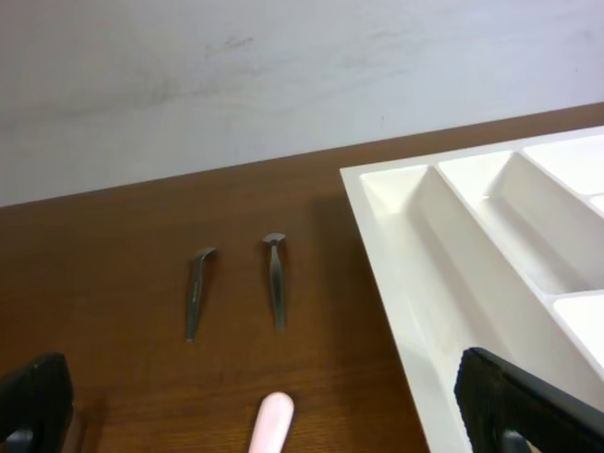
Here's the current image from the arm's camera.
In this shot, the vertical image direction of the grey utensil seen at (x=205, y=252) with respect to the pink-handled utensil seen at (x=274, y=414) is up.
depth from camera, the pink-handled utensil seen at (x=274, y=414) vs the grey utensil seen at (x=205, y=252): closer
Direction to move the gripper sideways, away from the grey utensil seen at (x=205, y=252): right.
